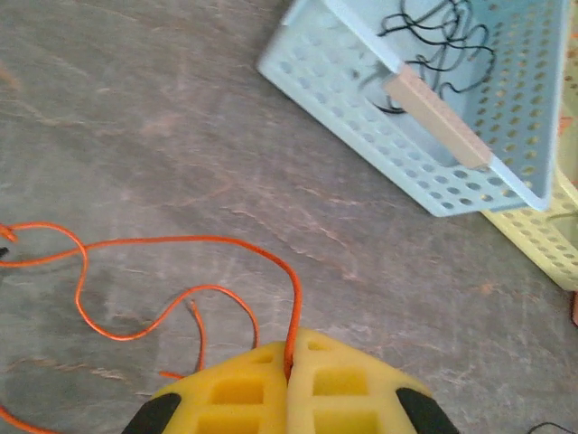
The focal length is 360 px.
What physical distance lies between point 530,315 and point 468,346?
10.6cm

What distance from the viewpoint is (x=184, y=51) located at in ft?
0.71

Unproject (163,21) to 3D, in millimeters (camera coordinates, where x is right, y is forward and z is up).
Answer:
(-73, 213, 119)

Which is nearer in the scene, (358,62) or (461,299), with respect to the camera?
(358,62)

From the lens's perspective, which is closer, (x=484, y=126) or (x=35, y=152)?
(x=35, y=152)

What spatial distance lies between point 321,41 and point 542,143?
0.19 m

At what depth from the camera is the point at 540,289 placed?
36.6 centimetres

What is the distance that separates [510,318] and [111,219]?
34.8 centimetres

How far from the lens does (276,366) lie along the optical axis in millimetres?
70

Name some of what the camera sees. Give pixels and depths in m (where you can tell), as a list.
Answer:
- blue basket (361, 86): 0.205 m
- orange cable (181, 239)

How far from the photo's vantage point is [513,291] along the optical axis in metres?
0.34

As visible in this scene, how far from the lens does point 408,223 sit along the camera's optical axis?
28.5 cm

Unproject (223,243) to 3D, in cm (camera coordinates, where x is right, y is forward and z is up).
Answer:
(-3.5, 20.5, -1.5)

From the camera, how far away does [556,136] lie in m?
0.26

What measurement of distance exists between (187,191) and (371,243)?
0.14 m

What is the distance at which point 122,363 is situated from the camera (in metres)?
0.17

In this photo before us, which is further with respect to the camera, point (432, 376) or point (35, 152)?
point (432, 376)

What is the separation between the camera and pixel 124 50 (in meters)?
0.20
